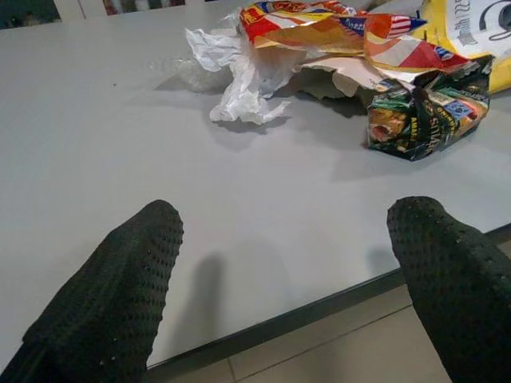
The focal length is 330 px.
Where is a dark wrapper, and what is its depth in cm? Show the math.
Position in the image: (413, 123)
Opposite edges: (423, 75), (443, 147)
Size in the image = √((443 − 423)² + (147 − 75)²) = 75 px
Physical size ≈ 4.4 cm
Depth = focal length × physical size ÷ size in the image = 330 × 4.4 ÷ 75 = 19.4 cm
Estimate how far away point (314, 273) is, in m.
0.14
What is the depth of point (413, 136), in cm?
18.3
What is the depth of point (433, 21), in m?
0.27
